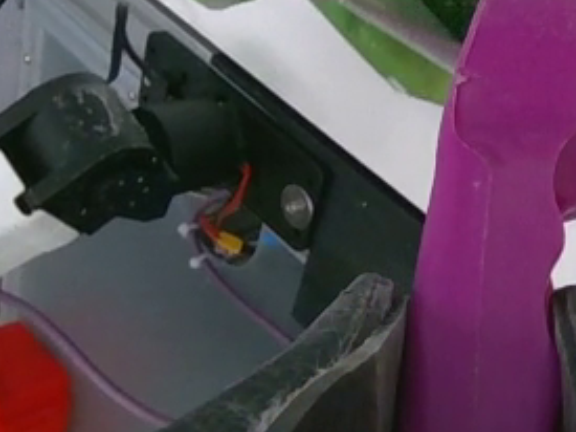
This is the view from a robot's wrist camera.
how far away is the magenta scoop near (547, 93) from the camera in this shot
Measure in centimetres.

about 15.9 centimetres

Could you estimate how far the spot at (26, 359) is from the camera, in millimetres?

about 978 millimetres

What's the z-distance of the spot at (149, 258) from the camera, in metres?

about 0.795 metres

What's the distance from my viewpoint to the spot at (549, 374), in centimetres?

about 11.2 centimetres

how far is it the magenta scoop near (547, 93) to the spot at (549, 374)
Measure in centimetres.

about 6.5 centimetres

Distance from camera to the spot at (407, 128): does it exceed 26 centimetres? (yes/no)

yes

